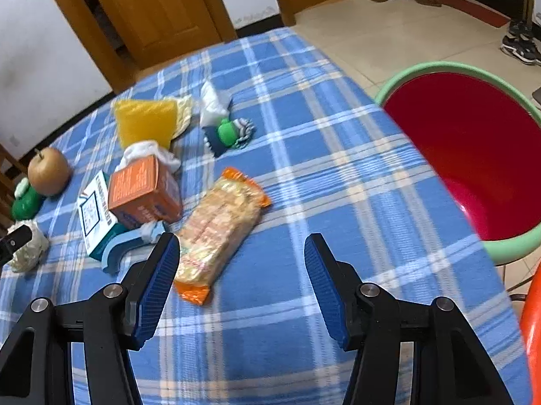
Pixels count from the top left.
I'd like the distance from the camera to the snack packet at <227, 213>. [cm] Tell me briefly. The z-distance from the camera to the snack packet at <227, 213> is 18.4 cm.
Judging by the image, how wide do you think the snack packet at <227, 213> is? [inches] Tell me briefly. From the image, the width of the snack packet at <227, 213> is estimated at 1.6 in.
